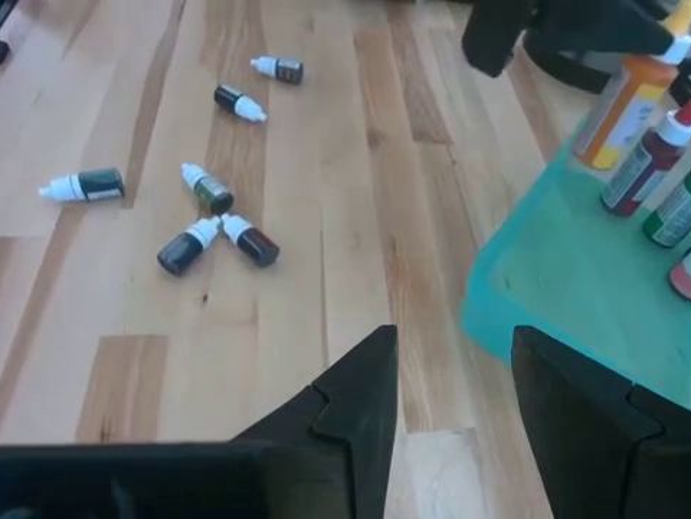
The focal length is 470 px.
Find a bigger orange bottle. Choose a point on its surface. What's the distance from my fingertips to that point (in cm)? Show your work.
Where the fingertips would meet: at (457, 341), depth ≈ 10.9 cm
Bigger orange bottle: at (638, 84), depth ≈ 29.2 cm
Ahead = object depth - fingertip depth = 29.2 - 10.9 = 18.3 cm
Right of the fingertips ≈ 13.2 cm
Down from the fingertips ≈ -13.0 cm
Total distance = √(ahead² + right² + down²) = √(18.3² + 13.2² + (-13.0)²) = 26.0 cm
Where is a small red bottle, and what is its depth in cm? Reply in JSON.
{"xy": [658, 152], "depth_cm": 37.5}
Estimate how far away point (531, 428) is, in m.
0.093
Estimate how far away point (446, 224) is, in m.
0.385
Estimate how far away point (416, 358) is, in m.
0.309
